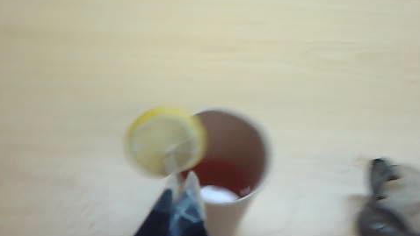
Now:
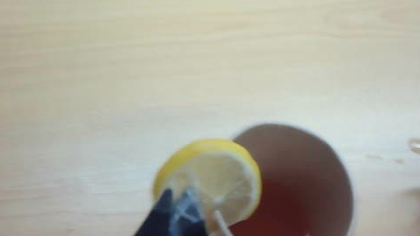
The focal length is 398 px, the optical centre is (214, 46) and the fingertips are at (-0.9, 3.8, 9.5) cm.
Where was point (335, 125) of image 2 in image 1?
[292, 137]
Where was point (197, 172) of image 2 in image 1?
[155, 128]
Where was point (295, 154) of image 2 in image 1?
[236, 137]
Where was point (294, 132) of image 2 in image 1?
[236, 120]
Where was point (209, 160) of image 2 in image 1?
[164, 122]
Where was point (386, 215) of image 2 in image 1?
[322, 210]
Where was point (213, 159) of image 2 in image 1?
[168, 121]
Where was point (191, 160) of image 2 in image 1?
[153, 119]
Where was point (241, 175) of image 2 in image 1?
[186, 136]
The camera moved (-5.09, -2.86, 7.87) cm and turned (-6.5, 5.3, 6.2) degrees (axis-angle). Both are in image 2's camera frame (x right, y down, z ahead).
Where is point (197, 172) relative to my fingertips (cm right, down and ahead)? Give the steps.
Match in image 1: (155, 128)
Lens distortion: small
Corrected for the turn = (155, 128) rotated by (6.5, -5.3, -6.2) degrees = (125, 91)
Shift in y = 91 - 172 = -81 px
Pixels from centre = 91 - 46 = 45 px
Depth = (focal length × move down - pixels from centre × move ahead) / shift = (398 × (-2.86) - 45 × 7.87) / (-81) = (-1138.28 - 354.15) / (-81) = -1492.43 / (-81) = 18.4 cm
Right of the camera = (x - centre x) × depth / focal length = (197 - 214) × 18.4 / 398 = -0.8 cm
Down from the camera = (y - centre y) × depth / focal length = (172 - 46) × 18.4 / 398 = 5.8 cm
Offset = (right, down, depth) - fingertips = (-0.8, 5.8, 18.4) - (-0.9, 3.8, 9.5) = (0.1, 2.0, 8.9) cm
If I closed now, would that point be between the fingertips? no
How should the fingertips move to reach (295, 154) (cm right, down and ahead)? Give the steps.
Match in image 1: (236, 137)
Lens distortion: small
Corrected for the turn = (236, 137) rotated by (6.5, -5.3, -6.2) degrees = (206, 90)
Shift in x = 206 - 295 = -89 px
Pixels from centre = 206 - 214 = -8 px
Depth = (focal length × move right - pixels from centre × move ahead) / shift = (398 × (-5.09) - (-8) × 7.87) / (-89) = (-2025.82 - (-62.96)) / (-89) = -1962.86 / (-89) = 22.1 cm
Right of the camera = (x - centre x) × depth / focal length = (295 - 214) × 22.1 / 398 = 4.5 cm
Down from the camera = (y - centre y) × depth / focal length = (154 - 46) × 22.1 / 398 = 6.0 cm
Offset = (right, down, depth) - fingertips = (4.5, 6.0, 22.1) - (-0.9, 3.8, 9.5) = (5.4, 2.2, 12.6) cm
If I closed now, would that point be between the fingertips? no
